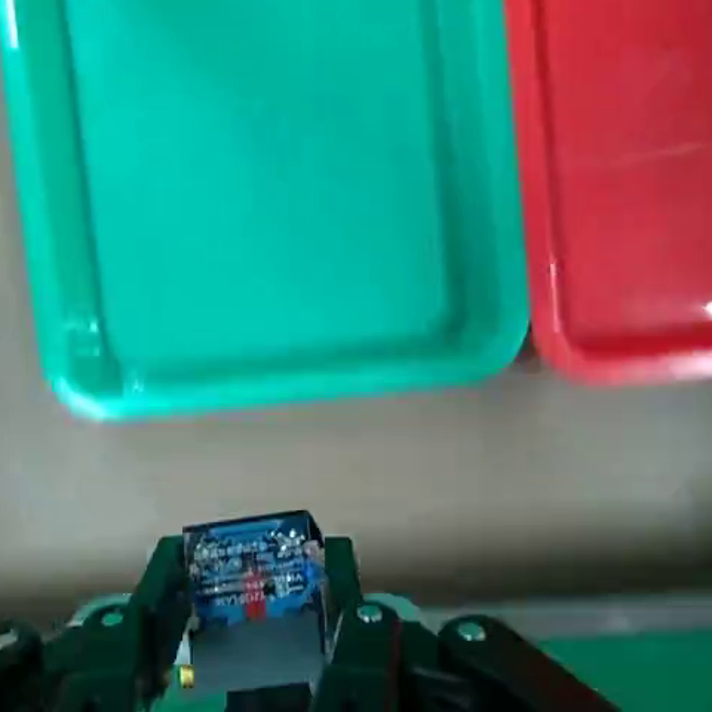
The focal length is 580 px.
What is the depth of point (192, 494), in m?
0.35
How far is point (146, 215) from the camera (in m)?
0.34
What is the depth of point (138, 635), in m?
0.11
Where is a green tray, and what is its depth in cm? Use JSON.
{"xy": [270, 199], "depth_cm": 33.1}
